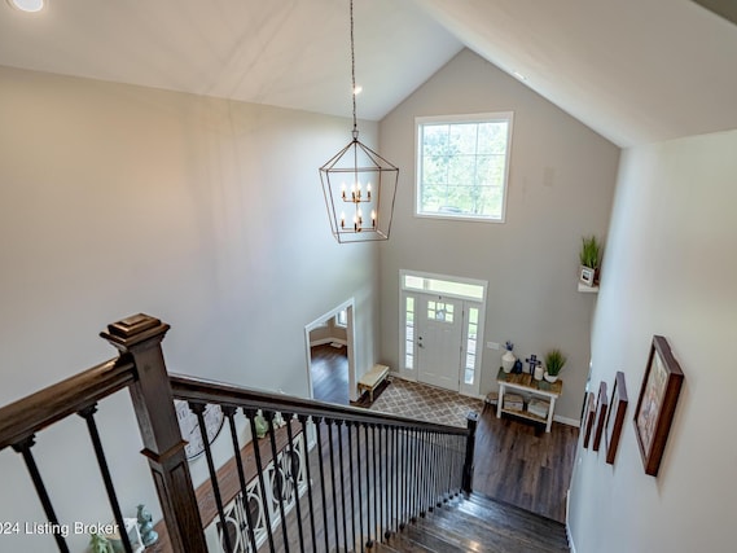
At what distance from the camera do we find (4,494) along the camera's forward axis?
2.48m

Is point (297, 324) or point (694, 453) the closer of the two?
point (694, 453)

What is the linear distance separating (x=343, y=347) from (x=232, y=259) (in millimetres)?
4876

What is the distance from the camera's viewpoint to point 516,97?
17.4 feet

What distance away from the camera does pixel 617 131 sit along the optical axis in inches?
128

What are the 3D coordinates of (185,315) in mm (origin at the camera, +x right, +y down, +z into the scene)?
(-1621, 346, 3567)

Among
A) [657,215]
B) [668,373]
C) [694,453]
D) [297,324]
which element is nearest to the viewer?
[694,453]

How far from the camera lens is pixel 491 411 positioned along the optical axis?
6.37 m

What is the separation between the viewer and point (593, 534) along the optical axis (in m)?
2.56

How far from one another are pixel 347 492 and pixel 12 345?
365 centimetres

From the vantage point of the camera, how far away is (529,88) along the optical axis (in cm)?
522

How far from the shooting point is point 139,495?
130 inches

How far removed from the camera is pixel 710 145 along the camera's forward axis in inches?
56.3

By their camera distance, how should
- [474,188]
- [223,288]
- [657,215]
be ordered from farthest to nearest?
[474,188] → [223,288] → [657,215]

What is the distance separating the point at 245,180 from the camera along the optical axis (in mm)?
4044

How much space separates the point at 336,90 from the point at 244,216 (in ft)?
6.28

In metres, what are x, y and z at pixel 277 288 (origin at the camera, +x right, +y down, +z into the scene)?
(-1.06, 0.14, 4.67)

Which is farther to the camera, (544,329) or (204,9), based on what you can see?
(544,329)

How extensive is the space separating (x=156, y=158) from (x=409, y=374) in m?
5.59

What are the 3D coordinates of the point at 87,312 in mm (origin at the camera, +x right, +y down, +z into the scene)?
(-1971, 255, 2848)

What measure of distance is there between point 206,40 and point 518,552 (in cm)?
467

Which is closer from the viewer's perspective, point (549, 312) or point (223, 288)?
point (223, 288)

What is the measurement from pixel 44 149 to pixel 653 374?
362 centimetres
